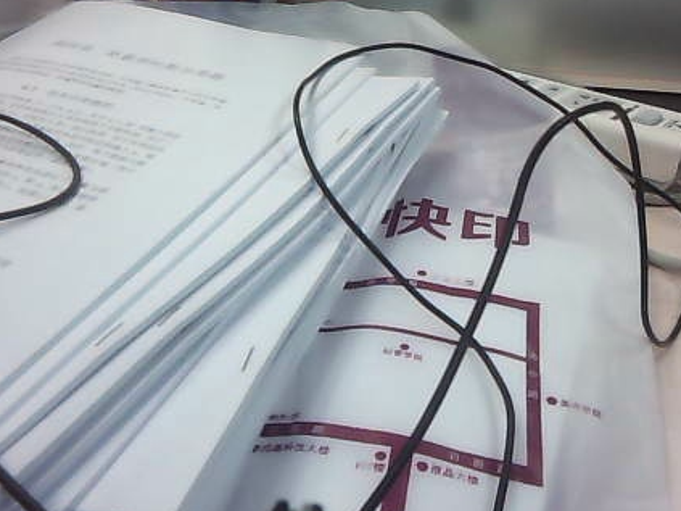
The spot at pixel <221, 286> further away than the spot at pixel <358, 26>? Write 1 for yes and 0 for no. 0
At what distance from the camera does the spot at pixel <102, 2> appear in cm? Reply in plain English. From the viewpoint of this photo, the spot at pixel <102, 2> is 47.4 centimeters away.
Can you tell how far the spot at pixel <111, 242> is from the camera in cm? Reply in plain English. From the lens, the spot at pixel <111, 242> is about 26.1 centimeters away.
Range to the spot at pixel <554, 271> in cm? Reply in plain English. The camera is separated from the spot at pixel <554, 271> by 33.7 centimeters.
Would the spot at pixel <24, 402> be more than 30 centimeters from the camera in this shot? Write 1 for yes and 0 for no. 0
How far off is the spot at pixel <127, 344> from whoever took this picture in cm? Reply in plain English. The camera sees the spot at pixel <127, 344> at a depth of 22.2 centimeters.
Taking depth into account, what's the distance between the spot at pixel <102, 2> and the spot at pixel <554, 271> in cm? Reply in plain English. Going straight from the spot at pixel <102, 2> to the spot at pixel <554, 271> covers 33.5 centimeters.
